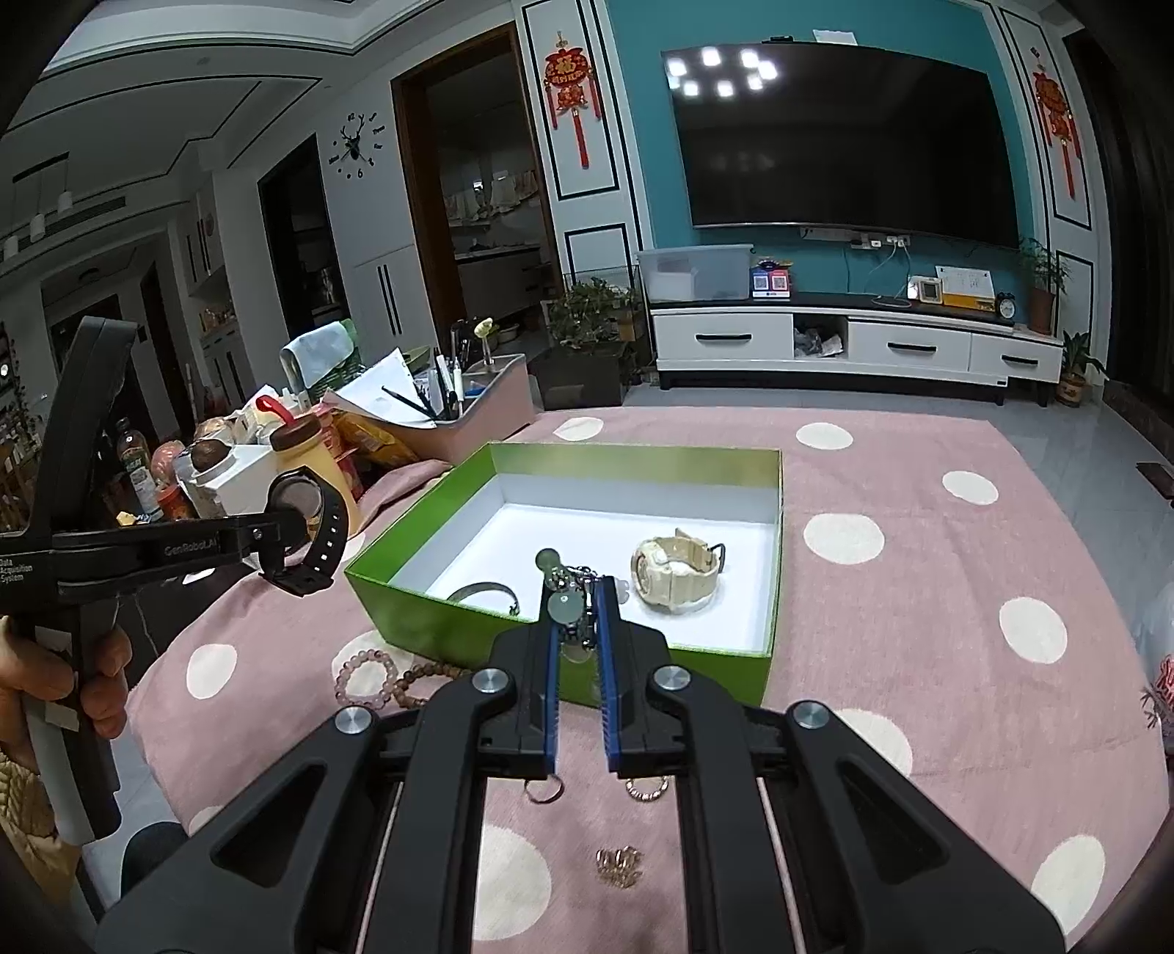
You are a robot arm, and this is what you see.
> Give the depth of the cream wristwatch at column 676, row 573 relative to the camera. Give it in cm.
Roughly 28.9 cm.
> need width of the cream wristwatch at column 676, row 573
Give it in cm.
Approximately 6.4 cm.
